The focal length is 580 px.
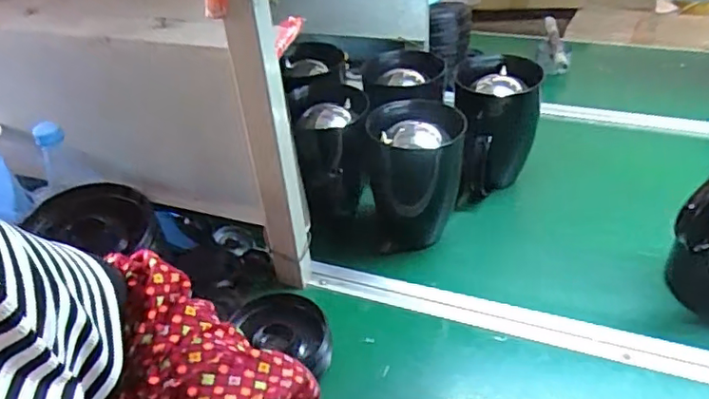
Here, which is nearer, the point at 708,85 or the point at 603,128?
the point at 603,128

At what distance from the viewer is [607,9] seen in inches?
70.02

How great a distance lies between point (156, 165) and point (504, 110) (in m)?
0.497

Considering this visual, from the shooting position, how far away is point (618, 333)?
0.685m

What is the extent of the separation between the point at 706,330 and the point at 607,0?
55.08 inches

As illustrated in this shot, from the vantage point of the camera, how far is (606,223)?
0.848 meters

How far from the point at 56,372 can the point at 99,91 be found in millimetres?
559

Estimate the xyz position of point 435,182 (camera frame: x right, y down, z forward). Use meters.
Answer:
(0.109, -0.022, 0.771)

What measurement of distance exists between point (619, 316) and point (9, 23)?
87.8cm

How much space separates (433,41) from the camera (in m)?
1.212

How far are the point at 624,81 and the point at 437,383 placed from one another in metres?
0.891

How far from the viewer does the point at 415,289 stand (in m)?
0.761

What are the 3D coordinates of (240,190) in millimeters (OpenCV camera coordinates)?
(-149, -12, 757)

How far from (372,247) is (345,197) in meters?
0.085

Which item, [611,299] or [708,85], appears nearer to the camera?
[611,299]

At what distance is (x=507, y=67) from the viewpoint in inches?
33.94

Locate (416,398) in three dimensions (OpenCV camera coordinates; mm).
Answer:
(69, 221, 640)

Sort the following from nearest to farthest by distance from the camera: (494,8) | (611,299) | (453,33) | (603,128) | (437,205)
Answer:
(611,299), (437,205), (603,128), (453,33), (494,8)

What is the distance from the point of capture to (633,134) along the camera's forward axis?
1.025 metres

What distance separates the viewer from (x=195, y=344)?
386 millimetres

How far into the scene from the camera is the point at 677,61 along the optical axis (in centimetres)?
122.0

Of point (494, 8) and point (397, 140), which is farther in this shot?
point (494, 8)

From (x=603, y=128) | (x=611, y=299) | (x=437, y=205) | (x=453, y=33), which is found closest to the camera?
(x=611, y=299)
